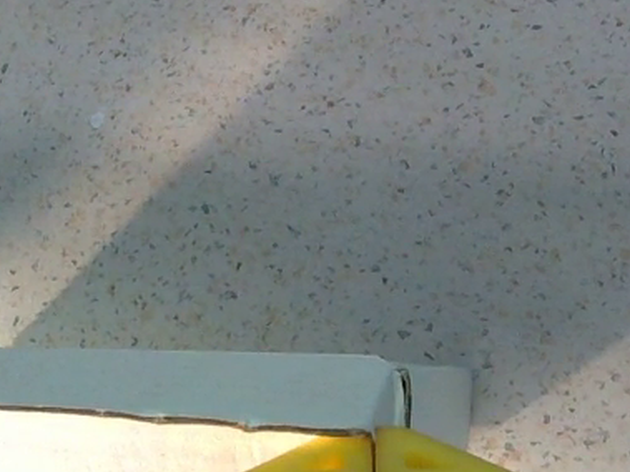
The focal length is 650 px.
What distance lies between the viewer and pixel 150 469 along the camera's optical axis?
0.12 m

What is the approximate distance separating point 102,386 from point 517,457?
6.00 inches

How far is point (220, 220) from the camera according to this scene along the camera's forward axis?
270 mm

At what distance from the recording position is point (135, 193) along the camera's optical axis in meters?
0.29

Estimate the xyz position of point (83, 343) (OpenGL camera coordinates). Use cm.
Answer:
(-9.5, -4.4, -27.7)

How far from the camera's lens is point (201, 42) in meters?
0.29

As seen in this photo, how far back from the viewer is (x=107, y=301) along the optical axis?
278 millimetres

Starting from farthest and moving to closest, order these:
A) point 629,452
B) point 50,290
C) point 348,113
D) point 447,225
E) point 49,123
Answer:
point 49,123, point 50,290, point 348,113, point 447,225, point 629,452

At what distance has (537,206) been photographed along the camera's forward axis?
9.15 inches

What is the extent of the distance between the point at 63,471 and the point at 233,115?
7.19 inches

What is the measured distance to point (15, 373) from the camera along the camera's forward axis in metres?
0.13

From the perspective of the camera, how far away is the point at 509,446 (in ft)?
0.71

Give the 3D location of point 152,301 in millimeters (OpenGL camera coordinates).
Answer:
(-66, -27, -272)

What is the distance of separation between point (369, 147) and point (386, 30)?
0.05 meters

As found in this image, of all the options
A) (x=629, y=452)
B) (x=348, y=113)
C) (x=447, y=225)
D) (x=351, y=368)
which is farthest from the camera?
(x=348, y=113)

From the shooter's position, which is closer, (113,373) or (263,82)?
(113,373)

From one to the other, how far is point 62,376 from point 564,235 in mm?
173

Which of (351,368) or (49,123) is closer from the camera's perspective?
(351,368)

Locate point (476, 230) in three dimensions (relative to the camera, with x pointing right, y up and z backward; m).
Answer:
(0.060, 0.002, -0.238)

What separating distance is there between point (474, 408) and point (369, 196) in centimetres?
8.7

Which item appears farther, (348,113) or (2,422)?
(348,113)

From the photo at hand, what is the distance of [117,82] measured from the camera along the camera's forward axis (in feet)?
0.99

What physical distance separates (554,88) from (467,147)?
3.9 centimetres
